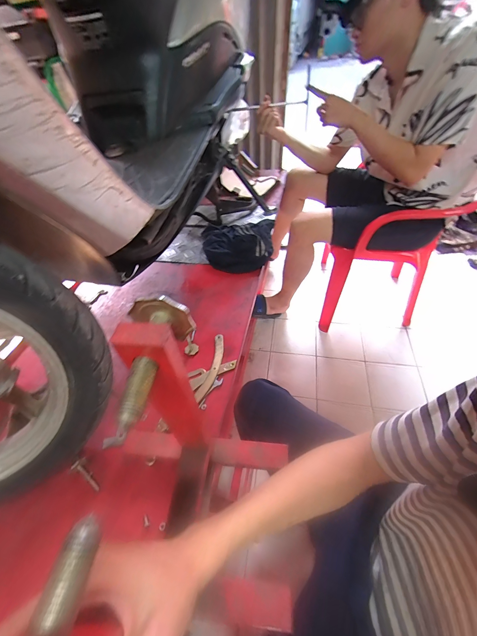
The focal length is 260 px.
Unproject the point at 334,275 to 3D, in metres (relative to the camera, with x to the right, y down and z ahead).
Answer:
(0.399, -0.177, 1.099)

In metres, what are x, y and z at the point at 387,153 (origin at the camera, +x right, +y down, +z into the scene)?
(0.453, -0.501, 0.800)

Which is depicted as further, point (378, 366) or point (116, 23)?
point (378, 366)

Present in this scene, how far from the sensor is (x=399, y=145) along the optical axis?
0.769 meters

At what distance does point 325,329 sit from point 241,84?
0.971 m

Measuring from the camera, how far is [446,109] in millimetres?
678

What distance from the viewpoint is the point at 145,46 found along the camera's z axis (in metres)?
0.561

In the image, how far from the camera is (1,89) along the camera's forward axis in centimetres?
21.3

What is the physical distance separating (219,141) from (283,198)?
1.759 feet

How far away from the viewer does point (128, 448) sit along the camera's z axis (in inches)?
17.74

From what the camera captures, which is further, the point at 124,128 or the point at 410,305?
the point at 410,305

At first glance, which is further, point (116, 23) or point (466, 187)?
point (466, 187)

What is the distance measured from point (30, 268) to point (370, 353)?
1208mm

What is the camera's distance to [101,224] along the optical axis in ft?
1.180

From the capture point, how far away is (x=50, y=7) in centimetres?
53.1

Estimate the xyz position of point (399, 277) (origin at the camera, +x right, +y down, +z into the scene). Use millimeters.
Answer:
(886, -224, 1451)

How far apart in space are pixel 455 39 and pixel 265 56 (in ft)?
4.690

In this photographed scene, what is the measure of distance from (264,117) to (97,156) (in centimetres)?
73.0

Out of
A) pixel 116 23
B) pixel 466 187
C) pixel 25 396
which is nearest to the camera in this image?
pixel 25 396

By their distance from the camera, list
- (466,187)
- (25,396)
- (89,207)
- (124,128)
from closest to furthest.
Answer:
(89,207)
(25,396)
(124,128)
(466,187)

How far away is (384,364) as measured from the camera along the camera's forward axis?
3.711ft

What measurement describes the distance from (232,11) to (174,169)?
65.6 cm

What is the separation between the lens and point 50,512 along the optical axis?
44.3 cm
